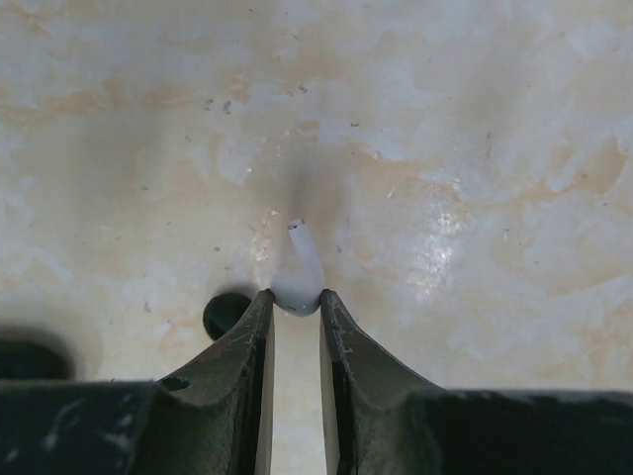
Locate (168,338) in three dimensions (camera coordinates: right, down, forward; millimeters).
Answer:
(-63, 43, 181)

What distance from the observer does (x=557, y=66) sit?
0.148m

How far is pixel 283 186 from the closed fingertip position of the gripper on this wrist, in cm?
4.3

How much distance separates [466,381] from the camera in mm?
181

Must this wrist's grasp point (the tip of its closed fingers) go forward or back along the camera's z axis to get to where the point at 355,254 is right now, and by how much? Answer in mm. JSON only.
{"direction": "forward", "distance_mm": 19}

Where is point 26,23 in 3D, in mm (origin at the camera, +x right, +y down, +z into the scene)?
(-104, -76, 150)

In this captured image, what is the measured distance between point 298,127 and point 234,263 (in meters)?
0.059

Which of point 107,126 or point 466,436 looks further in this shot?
point 107,126

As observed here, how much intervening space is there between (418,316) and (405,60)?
9.7 cm

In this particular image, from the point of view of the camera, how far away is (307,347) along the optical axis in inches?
7.07

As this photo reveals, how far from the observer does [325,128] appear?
0.156 metres

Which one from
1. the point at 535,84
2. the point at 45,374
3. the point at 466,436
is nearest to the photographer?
the point at 466,436

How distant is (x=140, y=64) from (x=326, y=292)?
4.13 inches

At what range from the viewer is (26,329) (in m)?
0.182

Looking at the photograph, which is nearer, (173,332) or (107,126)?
(107,126)

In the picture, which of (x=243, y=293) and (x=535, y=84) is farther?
(x=243, y=293)

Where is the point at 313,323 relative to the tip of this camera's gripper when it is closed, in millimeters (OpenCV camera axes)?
(4, 14, 28)

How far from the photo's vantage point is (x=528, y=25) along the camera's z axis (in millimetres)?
145

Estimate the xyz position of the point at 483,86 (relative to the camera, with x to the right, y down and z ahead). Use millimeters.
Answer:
(58, -53, 150)

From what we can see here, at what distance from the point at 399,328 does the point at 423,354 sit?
0.016m

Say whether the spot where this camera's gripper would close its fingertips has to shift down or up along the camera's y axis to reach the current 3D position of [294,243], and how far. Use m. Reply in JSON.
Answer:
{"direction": "up", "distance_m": 0.019}

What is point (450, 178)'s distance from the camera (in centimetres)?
15.9

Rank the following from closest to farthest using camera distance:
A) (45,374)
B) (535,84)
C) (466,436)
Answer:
1. (466,436)
2. (535,84)
3. (45,374)

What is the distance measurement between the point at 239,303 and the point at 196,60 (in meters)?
0.091

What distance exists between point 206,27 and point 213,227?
0.072 meters

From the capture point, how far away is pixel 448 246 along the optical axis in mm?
166

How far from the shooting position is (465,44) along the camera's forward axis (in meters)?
0.147
